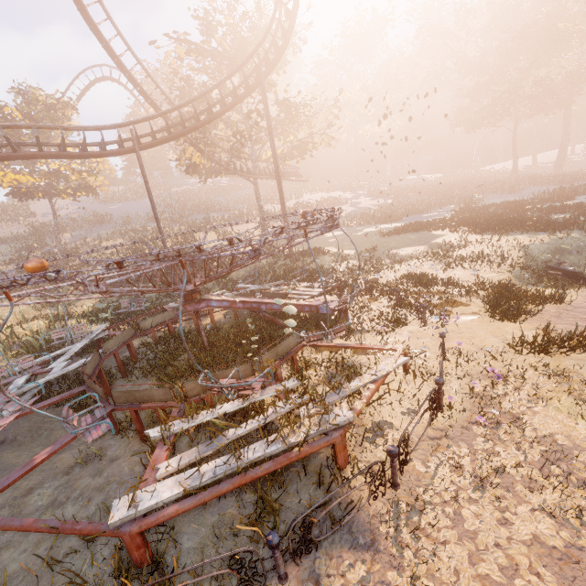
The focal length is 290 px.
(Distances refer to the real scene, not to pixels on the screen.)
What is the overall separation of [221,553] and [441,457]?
361 cm

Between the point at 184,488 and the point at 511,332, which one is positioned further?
the point at 511,332

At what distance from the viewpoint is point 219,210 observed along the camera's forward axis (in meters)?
47.4

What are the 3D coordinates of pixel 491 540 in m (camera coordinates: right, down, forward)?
(2.44, 3.05, 3.61)

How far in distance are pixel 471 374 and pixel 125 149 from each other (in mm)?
18588

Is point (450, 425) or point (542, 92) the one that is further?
point (542, 92)

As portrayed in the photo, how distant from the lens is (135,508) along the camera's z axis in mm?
4035

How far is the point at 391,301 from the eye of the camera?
11.8 metres

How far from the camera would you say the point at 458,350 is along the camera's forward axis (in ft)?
24.8

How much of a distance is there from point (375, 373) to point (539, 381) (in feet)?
11.1

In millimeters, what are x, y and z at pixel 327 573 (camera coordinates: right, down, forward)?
(422, 3448, 3600)

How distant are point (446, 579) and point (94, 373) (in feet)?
30.3

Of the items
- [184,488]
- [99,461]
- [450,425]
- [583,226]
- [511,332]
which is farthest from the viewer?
[583,226]

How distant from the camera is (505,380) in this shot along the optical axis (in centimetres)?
611

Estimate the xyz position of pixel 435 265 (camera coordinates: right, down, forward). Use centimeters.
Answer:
(731, -143, 1505)

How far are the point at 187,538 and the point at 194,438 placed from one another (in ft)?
6.94

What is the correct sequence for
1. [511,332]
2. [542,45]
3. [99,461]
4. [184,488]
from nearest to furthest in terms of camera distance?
[184,488], [99,461], [511,332], [542,45]

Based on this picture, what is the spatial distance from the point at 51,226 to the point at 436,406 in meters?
52.7

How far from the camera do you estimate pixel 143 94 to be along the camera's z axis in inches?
845

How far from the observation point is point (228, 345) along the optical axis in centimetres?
972

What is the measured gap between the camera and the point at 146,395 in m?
6.47

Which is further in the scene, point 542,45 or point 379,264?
point 542,45

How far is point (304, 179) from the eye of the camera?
38.2 m
